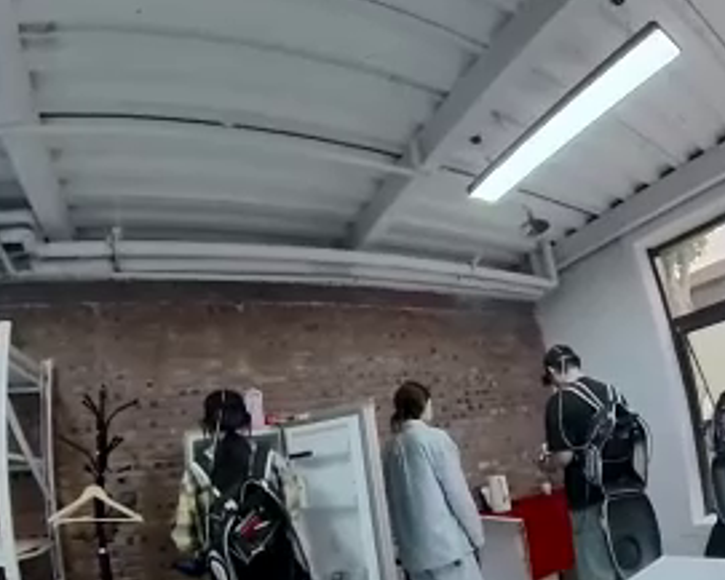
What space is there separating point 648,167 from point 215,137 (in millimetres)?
2792

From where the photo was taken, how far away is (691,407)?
8.111 ft

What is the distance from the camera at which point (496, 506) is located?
2624mm

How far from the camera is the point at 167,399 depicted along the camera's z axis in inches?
90.66

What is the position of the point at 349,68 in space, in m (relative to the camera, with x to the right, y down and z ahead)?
(-0.068, -1.026, 1.831)

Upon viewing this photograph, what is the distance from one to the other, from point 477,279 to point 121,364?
263.0 cm

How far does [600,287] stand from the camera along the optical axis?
3.231 metres

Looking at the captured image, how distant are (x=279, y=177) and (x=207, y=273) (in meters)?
0.736

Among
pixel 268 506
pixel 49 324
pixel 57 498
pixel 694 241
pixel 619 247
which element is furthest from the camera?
pixel 619 247

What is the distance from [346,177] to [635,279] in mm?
2408

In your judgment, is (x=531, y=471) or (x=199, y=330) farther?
(x=531, y=471)

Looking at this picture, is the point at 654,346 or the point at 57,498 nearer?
the point at 57,498

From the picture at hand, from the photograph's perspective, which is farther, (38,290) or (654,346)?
(654,346)

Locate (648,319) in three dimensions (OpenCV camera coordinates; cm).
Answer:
(226.6, 13.6, 279.2)

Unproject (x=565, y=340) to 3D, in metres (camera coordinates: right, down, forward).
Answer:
(1.897, 0.414, 3.490)

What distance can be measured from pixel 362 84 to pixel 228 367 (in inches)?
71.31

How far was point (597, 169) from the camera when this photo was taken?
2.607 m

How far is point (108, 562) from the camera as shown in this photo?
147.6 cm

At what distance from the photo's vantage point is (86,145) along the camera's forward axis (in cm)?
194.2

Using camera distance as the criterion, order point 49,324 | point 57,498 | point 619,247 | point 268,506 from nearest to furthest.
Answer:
point 268,506 → point 57,498 → point 49,324 → point 619,247

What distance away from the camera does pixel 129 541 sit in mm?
1844

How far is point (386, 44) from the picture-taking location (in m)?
1.729

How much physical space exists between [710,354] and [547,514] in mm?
1803
